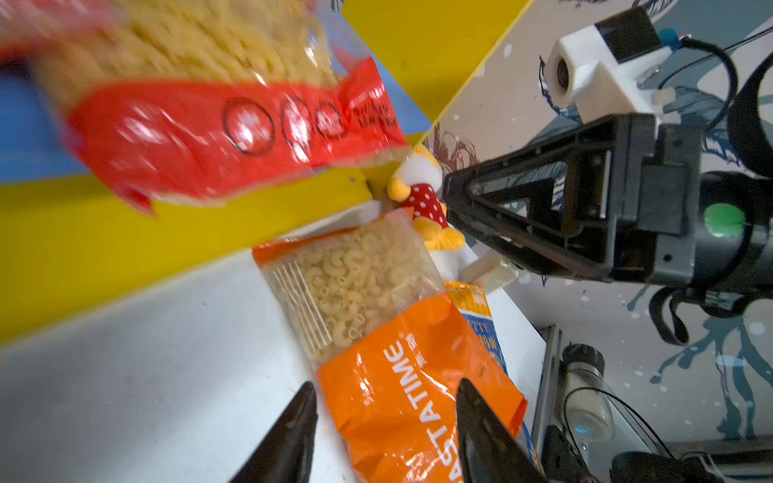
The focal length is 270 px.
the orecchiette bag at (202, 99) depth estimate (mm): 103
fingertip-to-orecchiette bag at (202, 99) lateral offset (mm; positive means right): -68
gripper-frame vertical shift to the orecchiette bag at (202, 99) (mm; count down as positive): -85
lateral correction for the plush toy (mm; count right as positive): 52
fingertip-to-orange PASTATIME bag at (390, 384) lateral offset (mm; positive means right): 7
